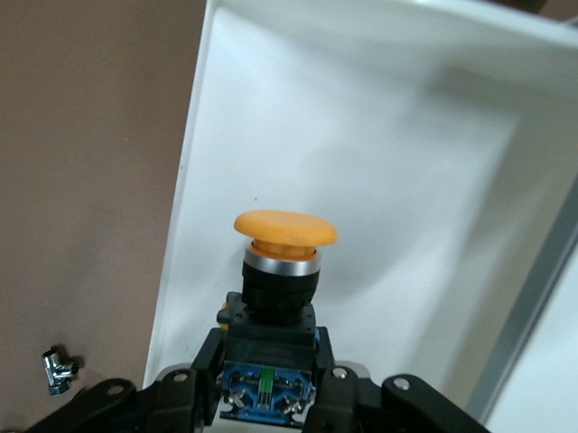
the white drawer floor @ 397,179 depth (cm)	26.4
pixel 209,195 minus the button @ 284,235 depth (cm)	13.5
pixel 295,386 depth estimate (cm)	13.2
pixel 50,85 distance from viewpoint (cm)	37.3
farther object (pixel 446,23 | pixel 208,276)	pixel 208,276
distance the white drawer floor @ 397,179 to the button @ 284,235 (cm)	16.0
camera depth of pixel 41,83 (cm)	37.3
